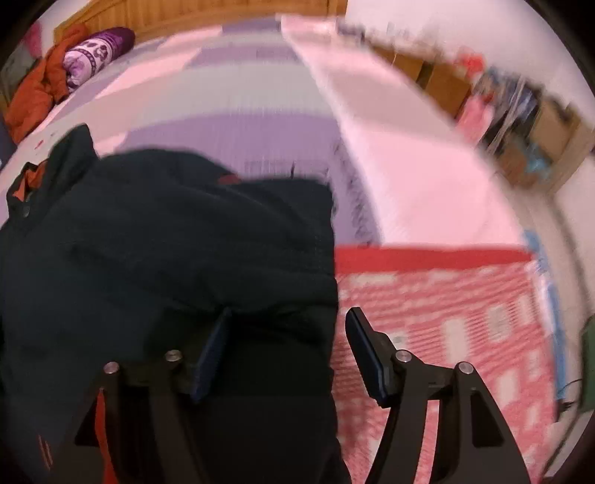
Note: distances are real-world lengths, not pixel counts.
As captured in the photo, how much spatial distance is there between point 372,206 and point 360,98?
260 mm

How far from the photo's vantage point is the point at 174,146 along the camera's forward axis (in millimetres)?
218

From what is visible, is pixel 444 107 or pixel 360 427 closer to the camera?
pixel 360 427

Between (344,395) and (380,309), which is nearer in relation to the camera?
(344,395)

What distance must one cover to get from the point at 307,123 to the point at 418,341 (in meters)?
0.265

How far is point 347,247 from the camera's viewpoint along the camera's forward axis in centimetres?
17.4

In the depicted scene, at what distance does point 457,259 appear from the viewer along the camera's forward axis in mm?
181

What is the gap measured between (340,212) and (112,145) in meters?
0.324

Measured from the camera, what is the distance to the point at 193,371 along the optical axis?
0.211ft

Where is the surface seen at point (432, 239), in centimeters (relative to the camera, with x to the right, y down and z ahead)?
(13.3, -1.0, 18.8)

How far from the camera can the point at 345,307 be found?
15.1 cm

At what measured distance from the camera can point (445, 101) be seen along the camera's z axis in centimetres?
103.4

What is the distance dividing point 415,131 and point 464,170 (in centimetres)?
10.0

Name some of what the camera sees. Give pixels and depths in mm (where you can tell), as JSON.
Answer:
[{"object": "purple pillow", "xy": [97, 51]}, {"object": "red patterned blanket", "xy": [446, 317], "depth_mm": 152}, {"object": "jacket", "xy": [167, 242]}]

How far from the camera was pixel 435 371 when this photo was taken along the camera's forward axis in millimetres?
66

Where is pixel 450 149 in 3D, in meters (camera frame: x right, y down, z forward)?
(0.264, -0.169, 0.287)

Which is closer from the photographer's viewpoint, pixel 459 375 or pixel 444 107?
pixel 459 375

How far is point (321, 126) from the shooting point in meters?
0.255
